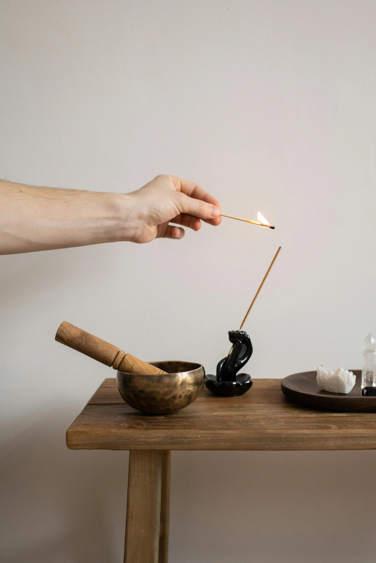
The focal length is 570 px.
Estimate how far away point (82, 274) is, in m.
0.978
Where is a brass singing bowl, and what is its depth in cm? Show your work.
Pixel: (162, 387)
Edge pixels: (120, 394), (204, 379)
Span in the image = sqrt((204 - 120)^2 + (394 - 379)^2) = 85 px
Physical span: about 10.0 cm
Distance from the camera = focal length * physical span / span in the image = 570 * 10.0 / 85 = 67.1 cm
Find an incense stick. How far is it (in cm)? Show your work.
Pixel: (257, 293)
Edge pixels: (227, 354), (280, 246)
Span in the image = sqrt((280 - 227)^2 + (354 - 246)^2) = 120 px
Physical span: about 16.6 cm
Distance from the camera = focal length * physical span / span in the image = 570 * 16.6 / 120 = 78.8 cm
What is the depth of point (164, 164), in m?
0.977
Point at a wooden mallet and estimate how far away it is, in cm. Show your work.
Pixel: (102, 350)
Edge pixels: (58, 330), (165, 372)
Span in the image = sqrt((165 - 58)^2 + (372 - 330)^2) = 115 px
Physical span: about 14.0 cm
Distance from the camera = focal length * physical span / span in the image = 570 * 14.0 / 115 = 69.4 cm
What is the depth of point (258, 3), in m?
0.966
